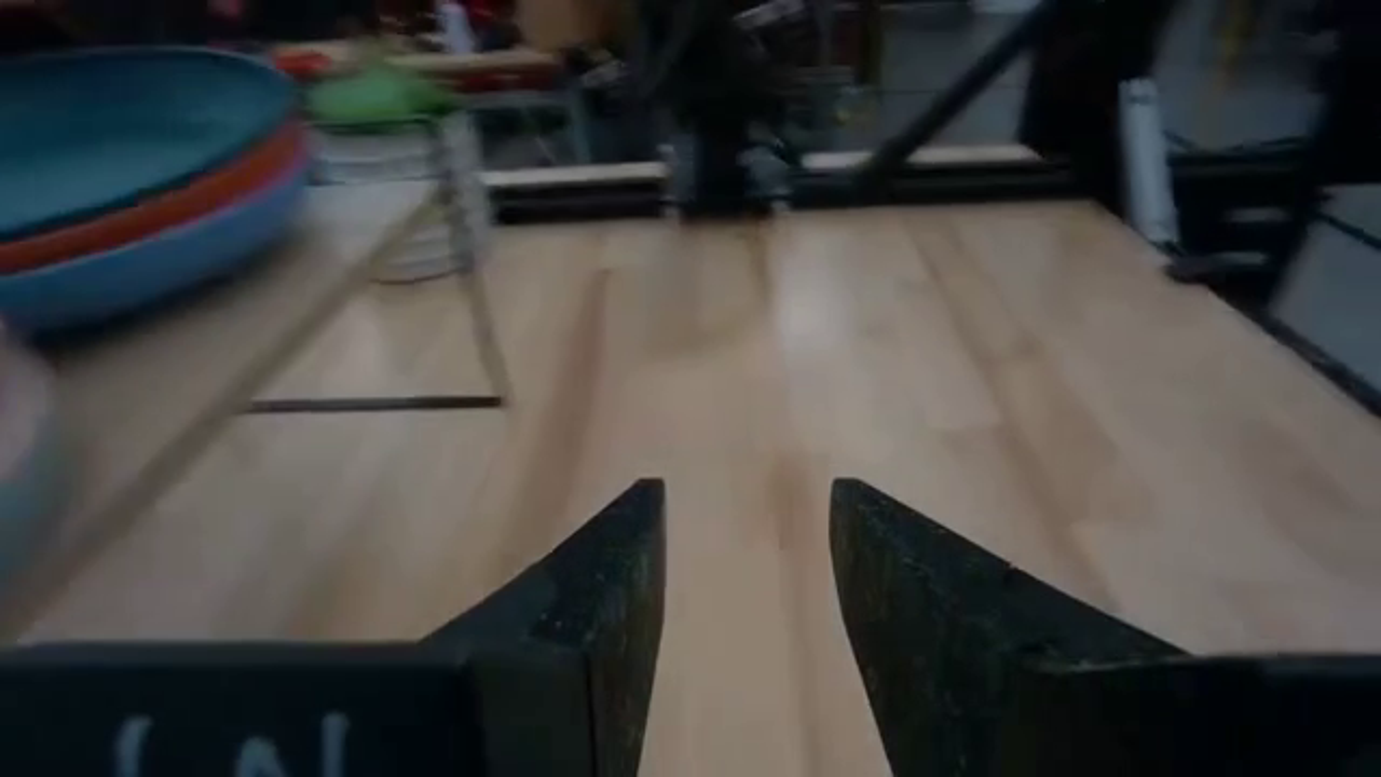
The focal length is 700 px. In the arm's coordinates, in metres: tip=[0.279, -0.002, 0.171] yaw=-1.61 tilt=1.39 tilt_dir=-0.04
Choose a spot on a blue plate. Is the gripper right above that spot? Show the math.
Blue plate: at (126, 119)
Where the gripper would land: below the picture
Error right in the picture ≈ -0.282 m
Error up in the picture ≈ 0.270 m
Picture right, in the arm's axes = (cos(yaw), sin(yaw)) = (cos(-1.61), sin(-1.61)) = (-0.039, -0.999)
Picture up, in the arm's axes = (-sin(yaw), cos(yaw)) = (0.999, -0.039)
Move = error right * picture right + error up * picture up = -0.282 * (-0.039, -0.999) + 0.270 * (0.999, -0.039) = (0.281, 0.271) m
Goal = tip + move = (0.279, -0.002) + (0.281, 0.271) = (0.560, 0.269) m
Distance to move = sqrt(0.281^2 + 0.271^2) = 0.390 m
Lined up (within 0.02 m)? 0.390 >= 0.02, so no
